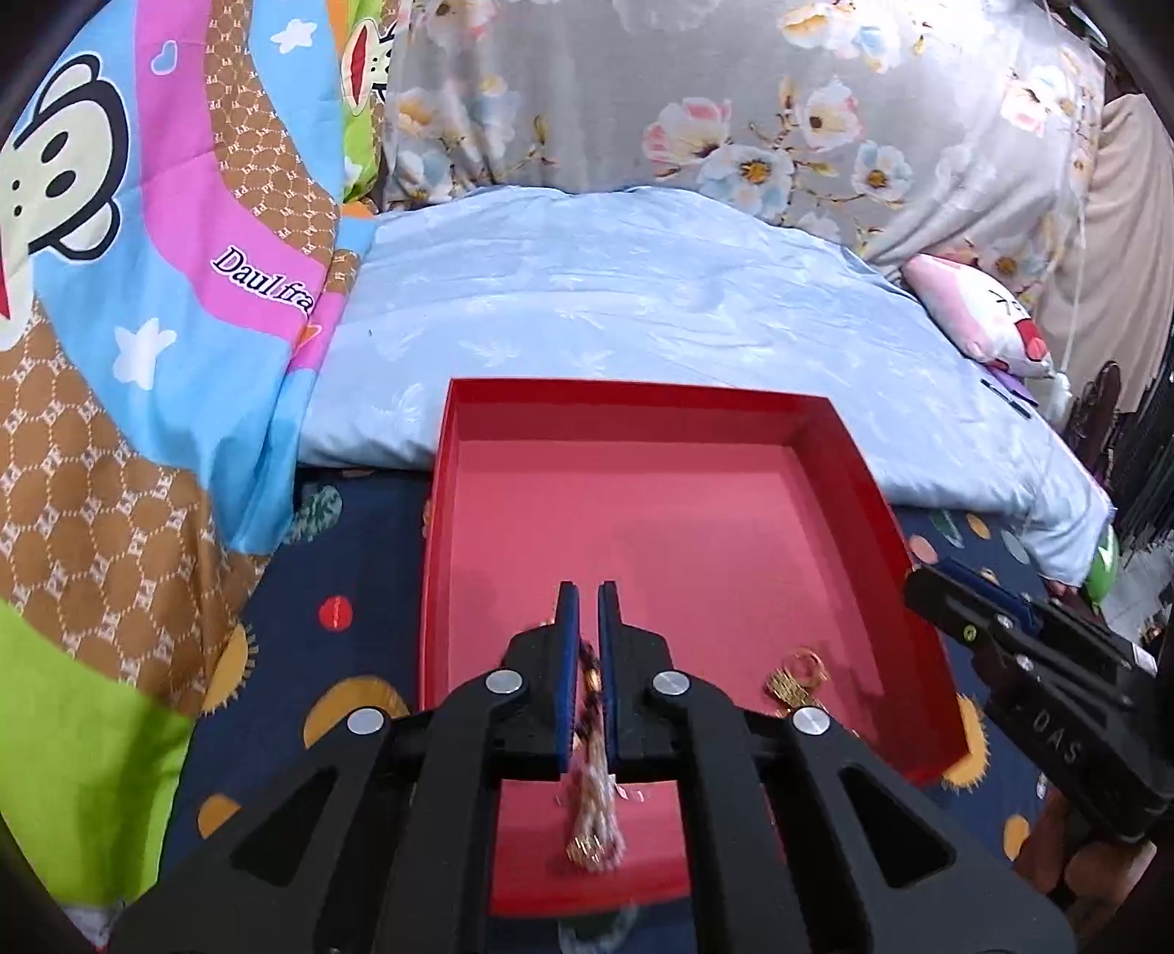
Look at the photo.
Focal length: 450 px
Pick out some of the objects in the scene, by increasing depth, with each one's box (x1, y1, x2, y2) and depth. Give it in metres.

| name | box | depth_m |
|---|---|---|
| gold jewelry | [765, 669, 826, 718] | 0.192 |
| gold jewelry | [783, 647, 829, 692] | 0.205 |
| red box | [420, 379, 967, 917] | 0.257 |
| light blue blanket | [299, 188, 1112, 584] | 0.524 |

